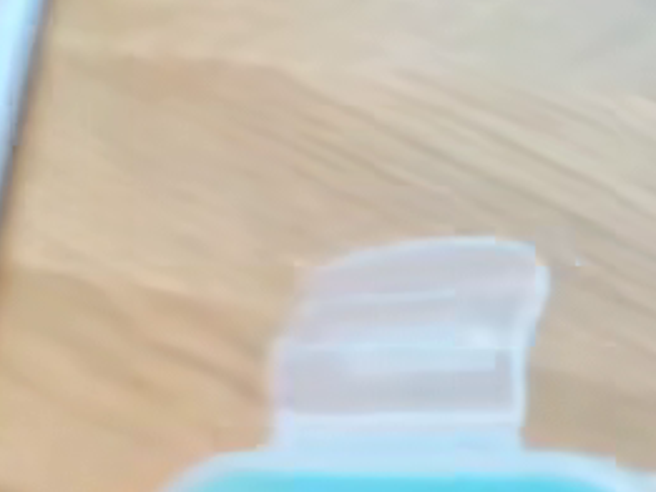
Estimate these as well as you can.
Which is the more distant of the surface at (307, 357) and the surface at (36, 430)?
In this photo, of the surface at (307, 357) and the surface at (36, 430), the more distant one is the surface at (36, 430).
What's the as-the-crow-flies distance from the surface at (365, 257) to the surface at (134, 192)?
The surface at (365, 257) and the surface at (134, 192) sit about 6.6 cm from each other.
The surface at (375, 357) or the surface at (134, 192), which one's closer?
In the comparison between the surface at (134, 192) and the surface at (375, 357), the closer to the camera is the surface at (375, 357).
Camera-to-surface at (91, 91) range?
The camera sees the surface at (91, 91) at a depth of 35.0 cm.
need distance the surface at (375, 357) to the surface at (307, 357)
In the real scene, the surface at (375, 357) and the surface at (307, 357) are separated by 1.7 cm, point to point.
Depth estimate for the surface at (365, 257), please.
Looking through the camera, the surface at (365, 257) is about 29.3 cm away.
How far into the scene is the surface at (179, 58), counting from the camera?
From the lens, the surface at (179, 58) is about 33.5 cm away.
